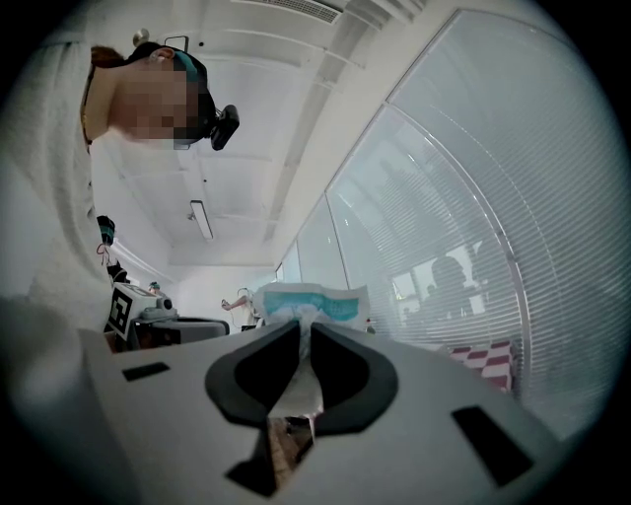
Operator: Which is nearer in depth, the spot at x=210, y=152 or the spot at x=245, y=225? Return JSON.
Robot: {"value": "spot at x=210, y=152"}
Operator: Distance of the spot at x=293, y=197 from the lens in metres? Return JSON.
Robot: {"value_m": 2.76}
Operator: Need depth of the spot at x=393, y=205 from the camera. Report lengths in metres. Return JSON.
Robot: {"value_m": 0.90}
